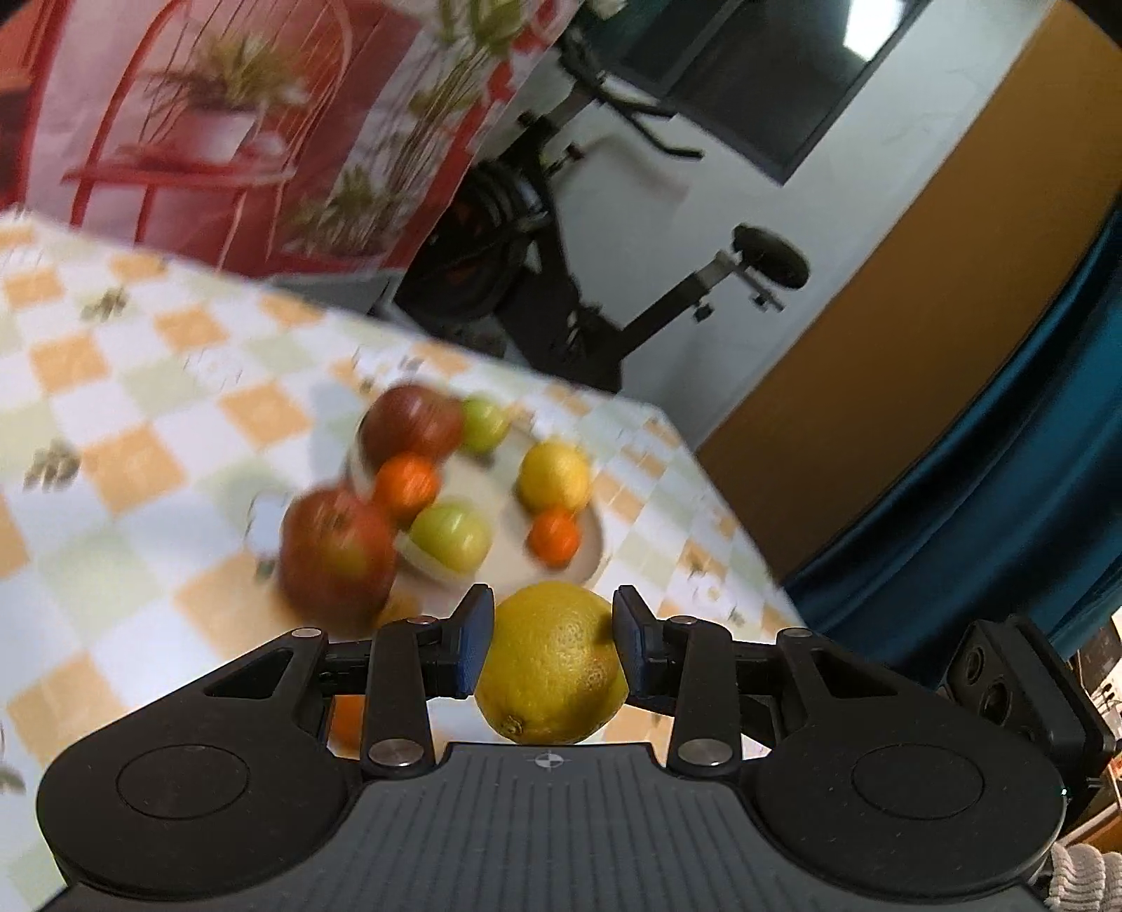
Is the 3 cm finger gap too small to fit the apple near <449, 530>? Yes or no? yes
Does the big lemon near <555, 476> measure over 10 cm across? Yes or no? no
